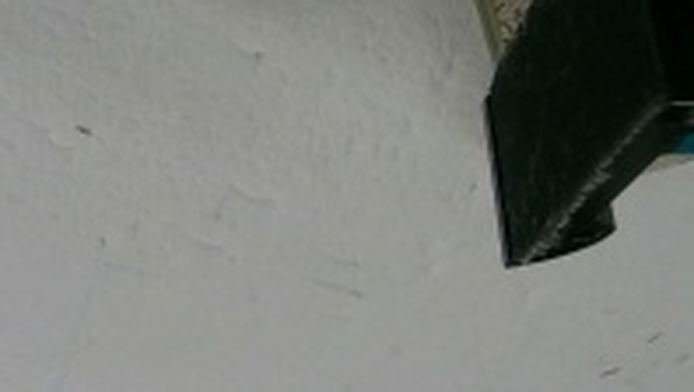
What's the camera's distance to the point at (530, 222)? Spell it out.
Four inches

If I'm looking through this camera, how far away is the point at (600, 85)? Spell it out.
Three inches

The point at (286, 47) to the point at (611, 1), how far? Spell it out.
Three inches

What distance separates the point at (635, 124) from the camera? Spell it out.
Three inches

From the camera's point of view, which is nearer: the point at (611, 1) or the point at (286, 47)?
The point at (611, 1)

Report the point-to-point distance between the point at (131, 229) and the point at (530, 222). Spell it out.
Four inches

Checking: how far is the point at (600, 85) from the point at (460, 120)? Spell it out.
Three inches

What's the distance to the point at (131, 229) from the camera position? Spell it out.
Seven inches

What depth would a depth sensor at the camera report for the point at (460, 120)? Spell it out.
Six inches

